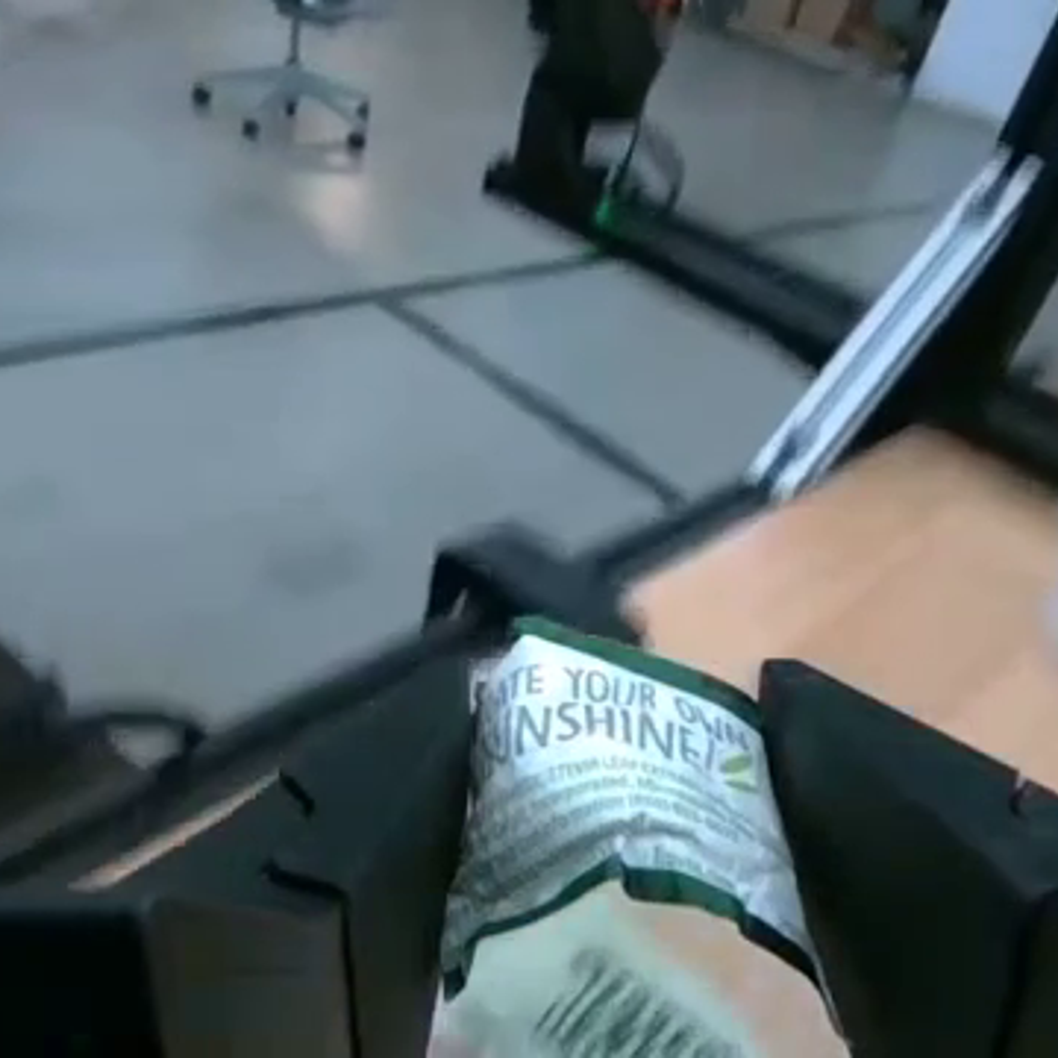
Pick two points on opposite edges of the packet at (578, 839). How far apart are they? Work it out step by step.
Real size ~ 3.0 cm
Edges: (466, 835), (787, 848)
Apparent size = sqrt((787 - 466)**2 + (848 - 835)**2) = 321 px
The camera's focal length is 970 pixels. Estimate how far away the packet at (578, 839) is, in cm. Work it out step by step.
Depth = focal length * real size / apparent size = 970 * 3.0 / 321 = 9.1 cm
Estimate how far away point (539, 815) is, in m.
0.09
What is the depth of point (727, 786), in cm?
9.2
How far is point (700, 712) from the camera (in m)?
0.10
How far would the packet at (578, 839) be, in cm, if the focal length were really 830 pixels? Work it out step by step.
Depth = focal length * real size / apparent size = 830 * 3.0 / 321 = 7.8 cm
